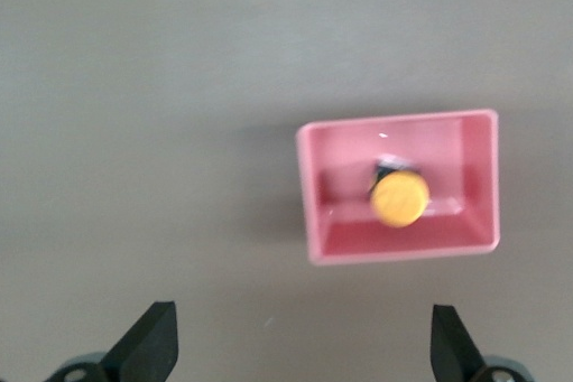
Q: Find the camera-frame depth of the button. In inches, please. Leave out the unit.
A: 12.4
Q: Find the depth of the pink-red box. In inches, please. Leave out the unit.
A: 15.6
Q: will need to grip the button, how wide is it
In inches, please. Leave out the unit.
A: 1.7
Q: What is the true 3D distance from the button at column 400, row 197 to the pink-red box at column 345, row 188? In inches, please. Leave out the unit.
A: 3.5
